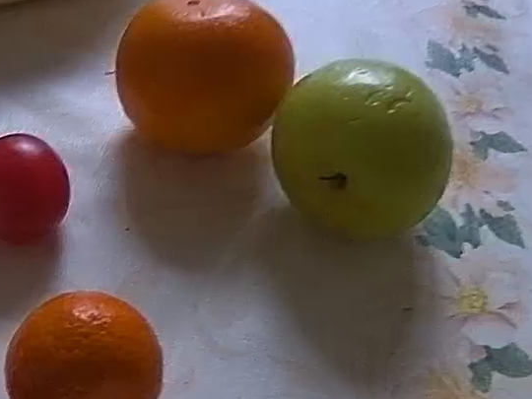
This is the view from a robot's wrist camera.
Operator: To put the green apple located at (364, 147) dead centre, is aiming the camera a bit more to the right the correct fix?
Robot: yes
Operator: To slide the green apple toward the centre of the photo, which side of it should you push on, left or right?
Robot: right
